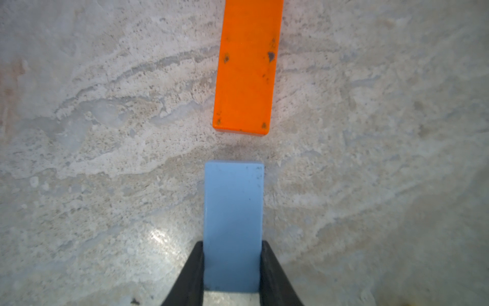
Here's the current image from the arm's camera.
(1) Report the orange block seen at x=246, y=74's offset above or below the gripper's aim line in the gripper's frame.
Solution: up: 8.2 centimetres
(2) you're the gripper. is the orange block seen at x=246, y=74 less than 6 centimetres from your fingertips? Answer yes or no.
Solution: no
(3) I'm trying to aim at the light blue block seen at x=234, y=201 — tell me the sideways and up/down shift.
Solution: left: 0.0 centimetres / up: 3.0 centimetres
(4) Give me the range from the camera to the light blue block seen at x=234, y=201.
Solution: roughly 8.4 centimetres
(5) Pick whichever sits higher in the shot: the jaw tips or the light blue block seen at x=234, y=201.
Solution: the light blue block seen at x=234, y=201
